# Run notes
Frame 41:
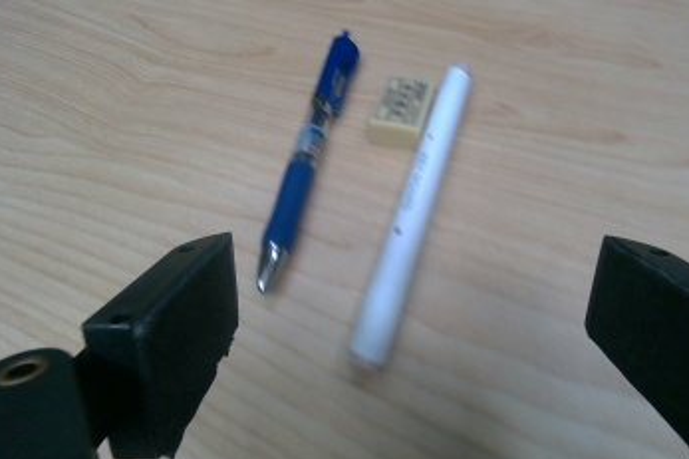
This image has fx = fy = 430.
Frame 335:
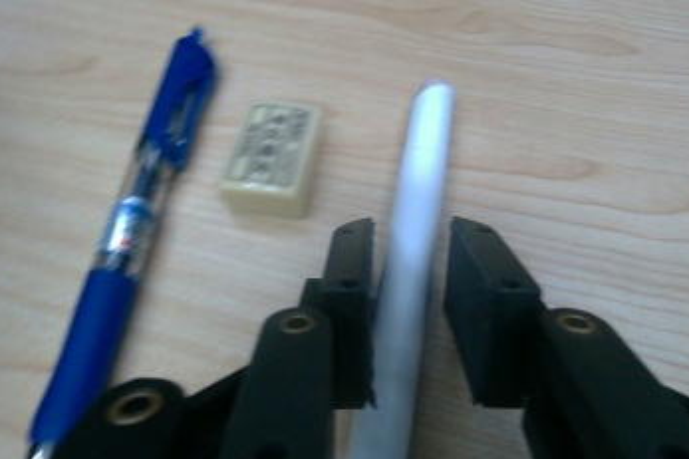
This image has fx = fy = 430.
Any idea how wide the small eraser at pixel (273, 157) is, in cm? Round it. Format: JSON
{"value_cm": 2}
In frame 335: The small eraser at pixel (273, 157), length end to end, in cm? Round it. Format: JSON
{"value_cm": 3}
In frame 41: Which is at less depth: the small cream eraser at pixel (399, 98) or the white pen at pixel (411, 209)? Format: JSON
{"value": "white pen"}
